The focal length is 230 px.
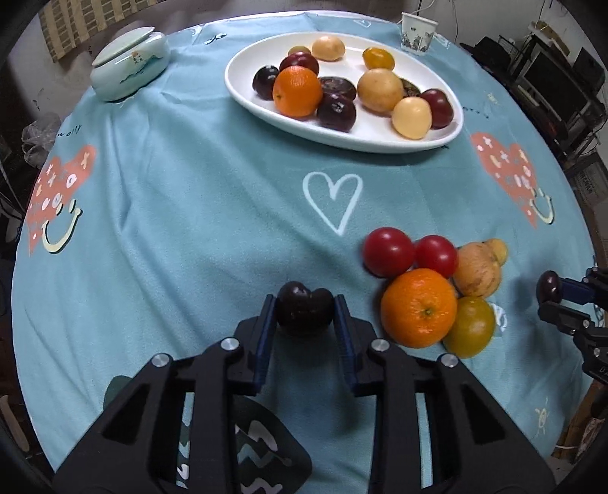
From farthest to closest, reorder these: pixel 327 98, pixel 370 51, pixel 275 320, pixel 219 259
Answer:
pixel 370 51
pixel 327 98
pixel 219 259
pixel 275 320

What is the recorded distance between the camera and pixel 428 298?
10.5 centimetres

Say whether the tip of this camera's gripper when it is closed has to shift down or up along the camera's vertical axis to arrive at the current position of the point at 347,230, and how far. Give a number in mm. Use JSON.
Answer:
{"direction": "up", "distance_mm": 42}

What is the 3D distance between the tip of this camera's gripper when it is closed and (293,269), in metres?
0.021

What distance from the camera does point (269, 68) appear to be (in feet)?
0.572

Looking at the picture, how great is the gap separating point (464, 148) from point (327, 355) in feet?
0.809

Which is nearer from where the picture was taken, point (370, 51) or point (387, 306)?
point (387, 306)

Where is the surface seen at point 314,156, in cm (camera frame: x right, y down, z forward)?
(0.8, -6.5, 17.2)

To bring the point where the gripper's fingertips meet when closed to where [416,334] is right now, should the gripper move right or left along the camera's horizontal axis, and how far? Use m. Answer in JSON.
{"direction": "right", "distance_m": 0.057}

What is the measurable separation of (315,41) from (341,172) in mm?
220

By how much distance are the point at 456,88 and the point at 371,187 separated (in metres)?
0.300

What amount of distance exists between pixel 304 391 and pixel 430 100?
0.253 meters

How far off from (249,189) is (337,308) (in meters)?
0.100

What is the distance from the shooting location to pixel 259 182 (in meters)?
0.160

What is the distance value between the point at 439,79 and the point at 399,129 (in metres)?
0.138

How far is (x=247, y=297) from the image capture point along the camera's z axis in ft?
0.435

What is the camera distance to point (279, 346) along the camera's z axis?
0.123m

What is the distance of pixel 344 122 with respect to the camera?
6.64 inches

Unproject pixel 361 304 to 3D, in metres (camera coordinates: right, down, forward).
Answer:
(0.035, 0.039, 0.136)

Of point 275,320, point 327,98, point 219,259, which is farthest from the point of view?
point 327,98

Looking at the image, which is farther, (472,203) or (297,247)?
(472,203)

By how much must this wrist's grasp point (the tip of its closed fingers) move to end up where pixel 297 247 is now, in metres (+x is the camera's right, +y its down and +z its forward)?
(-0.004, -0.030, 0.015)

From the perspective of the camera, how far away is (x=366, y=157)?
174 millimetres

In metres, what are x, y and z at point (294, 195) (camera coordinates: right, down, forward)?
(-0.007, -0.032, 0.158)

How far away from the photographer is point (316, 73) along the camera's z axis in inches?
7.44

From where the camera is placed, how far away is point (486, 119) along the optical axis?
0.231 metres

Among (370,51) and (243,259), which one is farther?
(370,51)
